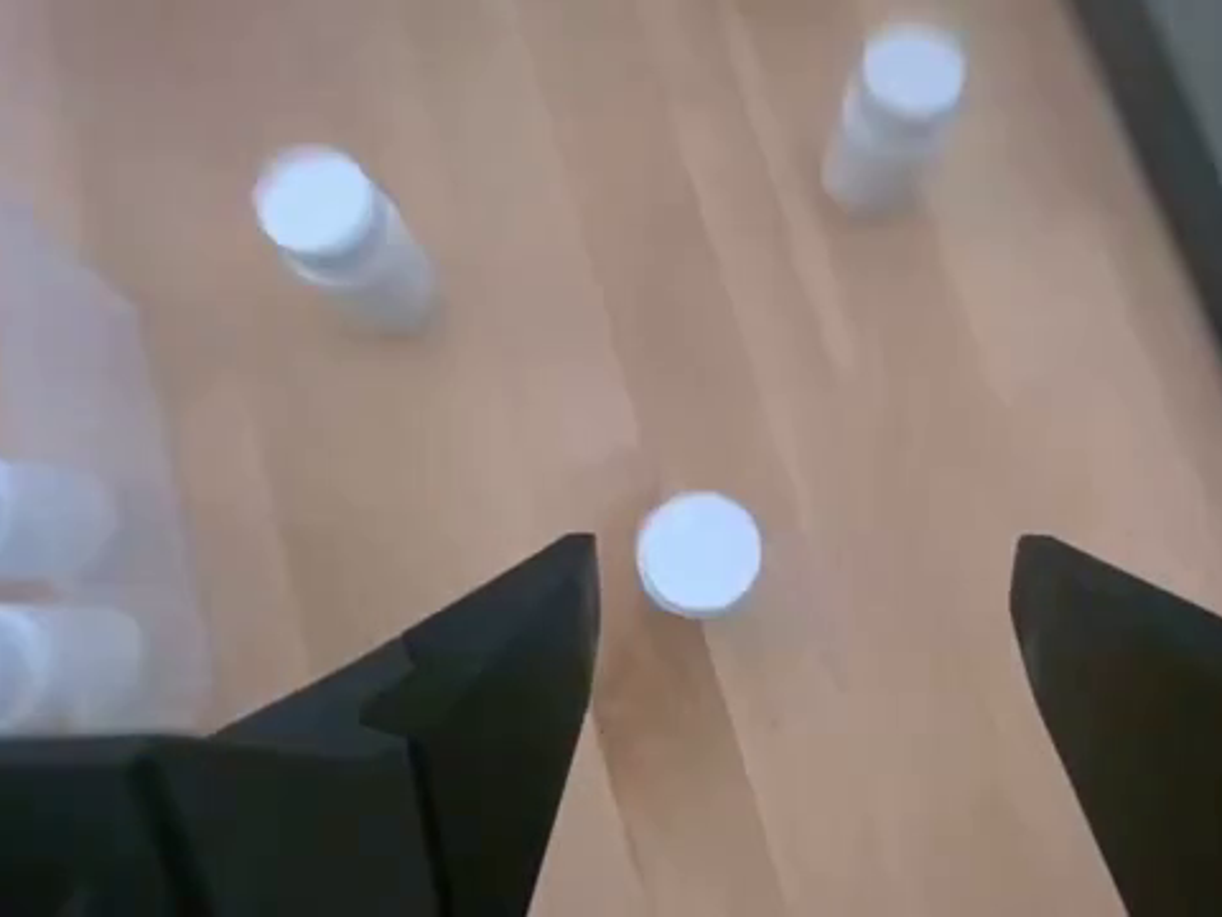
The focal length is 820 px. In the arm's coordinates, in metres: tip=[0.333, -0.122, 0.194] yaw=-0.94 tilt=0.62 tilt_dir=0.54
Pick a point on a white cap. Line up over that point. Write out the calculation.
White cap: at (701, 533)
Spot straight below the gripper: (718, 644)
Gap right in the image ~ -0.009 m
Gap up in the image ~ 0.031 m
Image right, in the arm's axes = (cos(yaw), sin(yaw)) = (cos(-0.94), sin(-0.94)) = (0.590, -0.808)
Image up, in the arm's axes = (-sin(yaw), cos(yaw)) = (0.808, 0.590)
Move = gap right * image right + gap up * image up = -0.009 * (0.590, -0.808) + 0.031 * (0.808, 0.590) = (0.020, 0.026) m
New position = tip + move = (0.333, -0.122) + (0.020, 0.026) = (0.353, -0.096) m
Length of the move = sqrt(0.020**2 + 0.026**2) = 0.033 m
Lined up to begin with (within 0.02 m)? 0.033 >= 0.02, so no
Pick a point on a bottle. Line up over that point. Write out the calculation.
Bottle: at (332, 225)
Spot straight below the gripper: (718, 644)
Gap right in the image ~ -0.130 m
Gap up in the image ~ 0.129 m
Image right, in the arm's axes = (cos(yaw), sin(yaw)) = (cos(-0.94), sin(-0.94)) = (0.590, -0.808)
Image up, in the arm's axes = (-sin(yaw), cos(yaw)) = (0.808, 0.590)
Move = gap right * image right + gap up * image up = -0.130 * (0.590, -0.808) + 0.129 * (0.808, 0.590) = (0.028, 0.181) m
New position = tip + move = (0.333, -0.122) + (0.028, 0.181) = (0.361, 0.059) m
Length of the move = sqrt(0.028**2 + 0.181**2) = 0.183 m
Lined up to begin with (within 0.02 m)? 0.183 >= 0.02, so no
